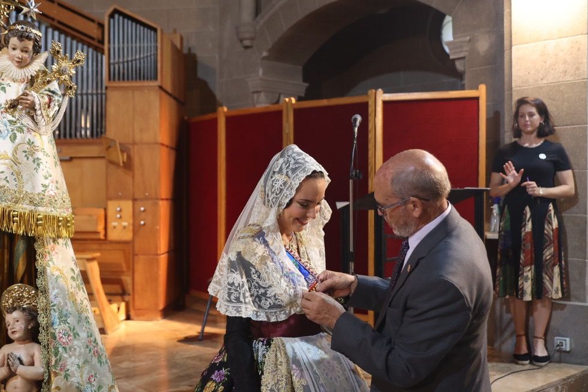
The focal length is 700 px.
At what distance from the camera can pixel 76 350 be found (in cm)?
270

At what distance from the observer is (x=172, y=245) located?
7009mm

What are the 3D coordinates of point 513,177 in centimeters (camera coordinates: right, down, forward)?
(139, -11, 461)

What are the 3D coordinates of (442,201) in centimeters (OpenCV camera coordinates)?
(42, 2, 206)

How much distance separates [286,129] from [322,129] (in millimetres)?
358

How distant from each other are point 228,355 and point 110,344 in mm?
3455

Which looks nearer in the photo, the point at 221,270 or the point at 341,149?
the point at 221,270

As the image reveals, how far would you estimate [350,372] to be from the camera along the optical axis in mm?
2332

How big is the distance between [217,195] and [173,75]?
1397 millimetres

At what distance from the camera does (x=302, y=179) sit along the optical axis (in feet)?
7.24

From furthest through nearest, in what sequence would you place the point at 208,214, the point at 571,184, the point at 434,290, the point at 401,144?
the point at 208,214
the point at 401,144
the point at 571,184
the point at 434,290

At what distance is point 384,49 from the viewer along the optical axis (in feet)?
28.6

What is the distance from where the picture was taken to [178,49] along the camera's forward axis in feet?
24.5

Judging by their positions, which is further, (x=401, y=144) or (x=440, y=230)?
(x=401, y=144)

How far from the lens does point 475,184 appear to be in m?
5.30

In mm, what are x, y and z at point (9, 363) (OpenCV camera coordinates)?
(-1063, 627, 2538)

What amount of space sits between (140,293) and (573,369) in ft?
12.4

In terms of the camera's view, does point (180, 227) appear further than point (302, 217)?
Yes

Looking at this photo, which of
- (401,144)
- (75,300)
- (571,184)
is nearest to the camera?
(75,300)

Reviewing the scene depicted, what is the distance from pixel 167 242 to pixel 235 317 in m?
4.75

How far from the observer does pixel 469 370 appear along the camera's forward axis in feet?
6.60

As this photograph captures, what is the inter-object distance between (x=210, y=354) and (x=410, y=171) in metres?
3.42

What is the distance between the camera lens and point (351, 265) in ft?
11.7
